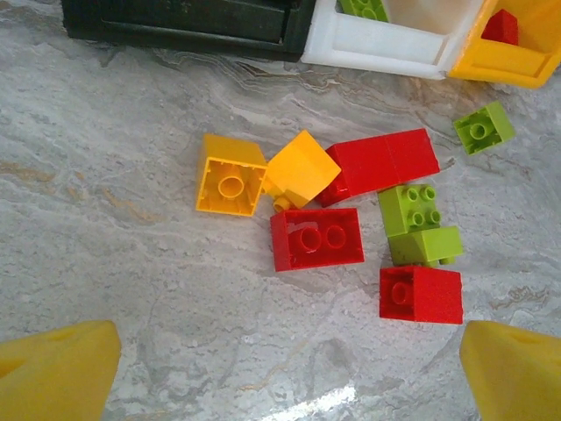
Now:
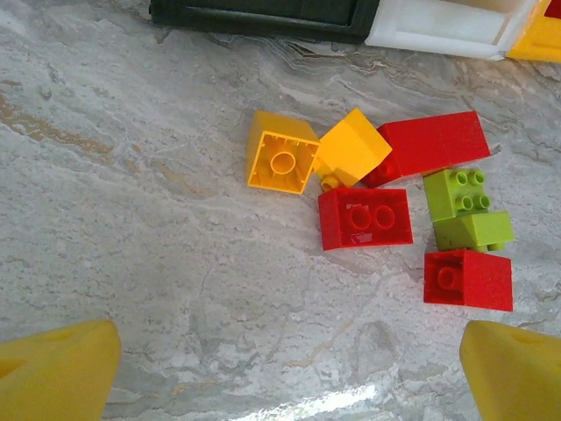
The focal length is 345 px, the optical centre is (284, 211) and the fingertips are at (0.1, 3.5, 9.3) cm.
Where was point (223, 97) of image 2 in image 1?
[171, 120]
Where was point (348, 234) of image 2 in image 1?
[298, 255]
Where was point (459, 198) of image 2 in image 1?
[411, 214]
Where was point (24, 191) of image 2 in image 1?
out of view
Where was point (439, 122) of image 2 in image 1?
[388, 140]
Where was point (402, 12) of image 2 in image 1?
[337, 32]
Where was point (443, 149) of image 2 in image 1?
[392, 167]
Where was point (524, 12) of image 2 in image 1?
[461, 34]
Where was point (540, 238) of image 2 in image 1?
[493, 247]
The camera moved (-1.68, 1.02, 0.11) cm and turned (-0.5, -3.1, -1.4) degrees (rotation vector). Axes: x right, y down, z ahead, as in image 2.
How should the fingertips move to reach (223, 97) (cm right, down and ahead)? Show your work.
In image 1: (171, 120)
Lens distortion: small
Without the rotation = (171, 120) rotated by (0.5, 3.1, 1.4) degrees = (193, 116)
Shift in x = 193 - 223 = -30 px
Pixels from centre = 193 - 284 = -91 px
Depth = (focal length * move right - pixels from centre * move ahead) / shift = (345 * (-1.68) - (-91) * 0.11) / (-30) = (-579.6 - (-10.01)) / (-30) = -569.59 / (-30) = 19.0 cm
Right of the camera = (x - centre x) * depth / focal length = (223 - 284) * 19.0 / 345 = -3.4 cm
Down from the camera = (y - centre y) * depth / focal length = (97 - 211) * 19.0 / 345 = -6.3 cm
From the fingertips = (right, down, depth) - fingertips = (-3.4, -6.3, 19.0) - (0.1, 3.5, 9.3) = (-3.5, -9.8, 9.7) cm
Between the fingers? no
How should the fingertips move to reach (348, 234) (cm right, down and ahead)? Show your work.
In image 1: (298, 255)
Lens distortion: small
Without the rotation = (298, 255) rotated by (0.5, 3.1, 1.4) degrees = (316, 253)
Shift in x = 316 - 348 = -32 px
Pixels from centre = 316 - 284 = 32 px
Depth = (focal length * move right - pixels from centre * move ahead) / shift = (345 * (-1.68) - 32 * 0.11) / (-32) = (-579.6 - 3.52) / (-32) = -583.12 / (-32) = 18.2 cm
Right of the camera = (x - centre x) * depth / focal length = (348 - 284) * 18.2 / 345 = 3.4 cm
Down from the camera = (y - centre y) * depth / focal length = (234 - 211) * 18.2 / 345 = 1.2 cm
From the fingertips = (right, down, depth) - fingertips = (3.4, 1.2, 18.2) - (0.1, 3.5, 9.3) = (3.3, -2.3, 8.9) cm
Between the fingers? no
